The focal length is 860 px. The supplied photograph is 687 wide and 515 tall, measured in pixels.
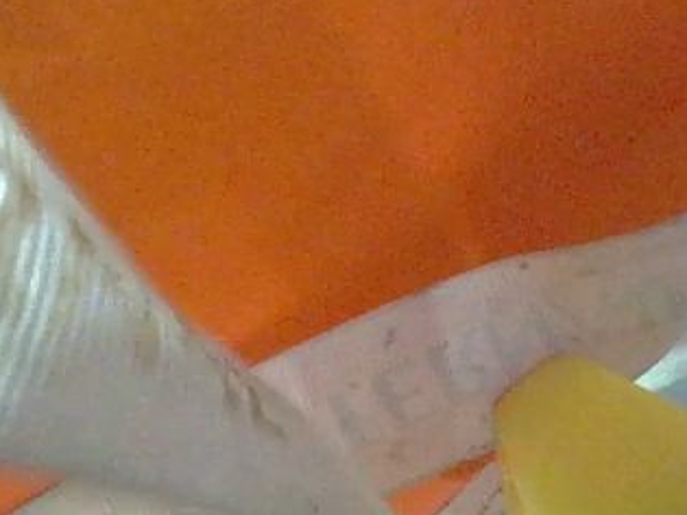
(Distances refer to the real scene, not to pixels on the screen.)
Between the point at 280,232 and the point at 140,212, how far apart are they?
19 millimetres

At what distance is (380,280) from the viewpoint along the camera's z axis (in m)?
0.126

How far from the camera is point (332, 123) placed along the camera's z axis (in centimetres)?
10.7

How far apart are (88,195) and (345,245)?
0.117 feet

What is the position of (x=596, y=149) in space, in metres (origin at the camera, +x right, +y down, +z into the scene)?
(0.039, -0.017, 0.129)

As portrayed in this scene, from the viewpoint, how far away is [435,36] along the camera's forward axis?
0.107 meters

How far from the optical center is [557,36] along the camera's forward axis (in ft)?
0.378

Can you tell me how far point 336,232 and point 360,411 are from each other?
2.9cm

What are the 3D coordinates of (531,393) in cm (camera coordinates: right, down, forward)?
(2.7, 1.9, 11.9)

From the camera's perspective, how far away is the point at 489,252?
0.132 meters

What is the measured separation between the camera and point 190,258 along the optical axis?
10.9 centimetres

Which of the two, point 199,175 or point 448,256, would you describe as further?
point 448,256

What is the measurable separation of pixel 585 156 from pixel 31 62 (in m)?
0.079

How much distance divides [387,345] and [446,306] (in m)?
0.011

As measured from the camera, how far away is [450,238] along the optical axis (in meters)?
0.127

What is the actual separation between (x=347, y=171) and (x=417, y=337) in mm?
30

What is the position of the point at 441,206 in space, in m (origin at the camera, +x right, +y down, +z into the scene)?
(0.014, -0.007, 0.123)

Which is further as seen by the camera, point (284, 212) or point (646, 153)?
point (646, 153)

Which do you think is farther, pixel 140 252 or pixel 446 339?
pixel 446 339

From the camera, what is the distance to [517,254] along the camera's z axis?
134 mm

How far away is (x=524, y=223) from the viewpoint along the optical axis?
130 millimetres
